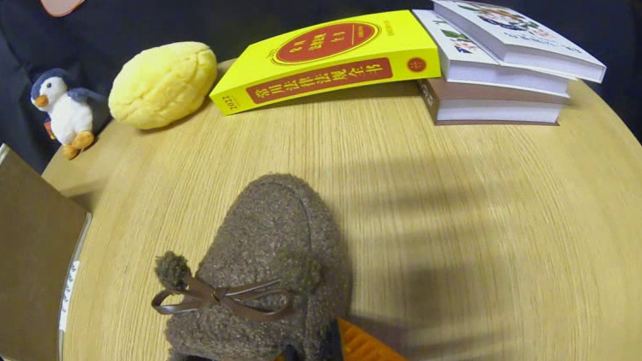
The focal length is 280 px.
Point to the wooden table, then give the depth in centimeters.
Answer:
(531,233), 15.9 centimeters

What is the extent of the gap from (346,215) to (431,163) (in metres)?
0.086

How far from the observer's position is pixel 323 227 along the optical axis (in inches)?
6.58

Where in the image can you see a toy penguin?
(63, 112)

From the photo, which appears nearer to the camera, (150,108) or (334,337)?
(334,337)

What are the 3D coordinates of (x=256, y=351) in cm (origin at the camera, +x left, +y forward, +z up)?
(2.8, 9.8, -8.4)

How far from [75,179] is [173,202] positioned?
0.323 m

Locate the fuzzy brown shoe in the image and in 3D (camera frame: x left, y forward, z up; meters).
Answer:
[260, 277], at (0.031, 0.133, -0.056)

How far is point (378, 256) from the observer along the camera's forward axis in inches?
7.12

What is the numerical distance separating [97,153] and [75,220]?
8.47 inches

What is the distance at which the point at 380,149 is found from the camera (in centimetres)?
24.0

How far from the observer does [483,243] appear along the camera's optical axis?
16.6 cm

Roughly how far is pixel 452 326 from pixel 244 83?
33.0 cm

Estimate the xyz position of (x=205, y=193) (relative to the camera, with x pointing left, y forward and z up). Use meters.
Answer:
(0.112, 0.259, -0.012)

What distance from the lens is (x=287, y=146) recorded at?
0.887 feet

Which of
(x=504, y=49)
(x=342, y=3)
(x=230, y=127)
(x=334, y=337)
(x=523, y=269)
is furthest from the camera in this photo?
(x=342, y=3)

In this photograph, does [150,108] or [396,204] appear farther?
[150,108]

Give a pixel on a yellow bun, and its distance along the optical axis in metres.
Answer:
(164, 85), 0.310 metres

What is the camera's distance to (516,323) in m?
0.125

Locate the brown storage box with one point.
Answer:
(15,268)

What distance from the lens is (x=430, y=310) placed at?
0.149 meters

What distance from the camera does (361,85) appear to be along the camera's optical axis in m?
0.311
